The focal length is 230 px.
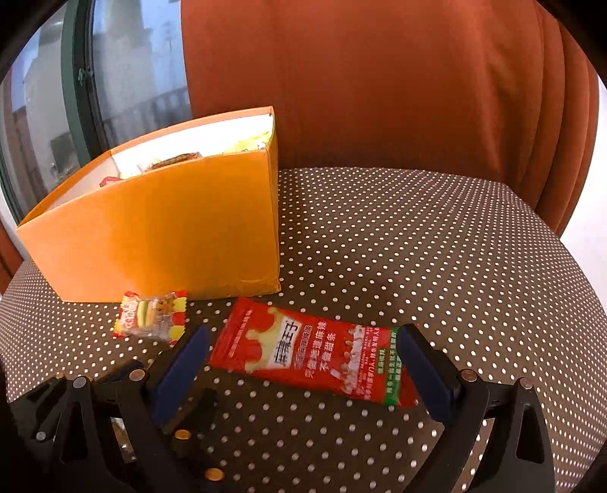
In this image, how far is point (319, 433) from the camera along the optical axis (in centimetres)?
10.6

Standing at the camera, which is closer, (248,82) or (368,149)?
(248,82)

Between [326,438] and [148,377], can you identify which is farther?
[326,438]

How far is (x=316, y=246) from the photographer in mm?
217

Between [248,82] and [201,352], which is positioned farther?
[248,82]

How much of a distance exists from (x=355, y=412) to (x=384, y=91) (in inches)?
15.86

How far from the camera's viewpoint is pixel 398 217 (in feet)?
0.824

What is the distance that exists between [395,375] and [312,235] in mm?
150

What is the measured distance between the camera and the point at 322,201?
0.277 metres

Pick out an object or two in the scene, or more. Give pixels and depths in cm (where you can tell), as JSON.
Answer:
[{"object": "window", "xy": [125, 57]}, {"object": "small burger-gummy packet", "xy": [151, 314], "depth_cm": 14.8}, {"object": "orange box", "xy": [170, 235], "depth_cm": 12.9}, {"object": "orange-brown padded backrest", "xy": [379, 76], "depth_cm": 26.2}, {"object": "long red snack packet", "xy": [303, 348], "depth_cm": 14.1}]

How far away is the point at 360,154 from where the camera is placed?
36.3 cm

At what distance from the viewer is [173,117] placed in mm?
1433

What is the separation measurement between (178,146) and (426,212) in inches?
14.02

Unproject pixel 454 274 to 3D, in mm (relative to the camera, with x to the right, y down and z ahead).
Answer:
(143, 13, 187)

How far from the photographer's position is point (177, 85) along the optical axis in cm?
124.3

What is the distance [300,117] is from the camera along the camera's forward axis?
317 millimetres

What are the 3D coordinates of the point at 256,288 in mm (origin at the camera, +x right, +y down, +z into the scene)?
(-34, 20, 169)

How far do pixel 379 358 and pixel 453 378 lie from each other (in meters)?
0.076
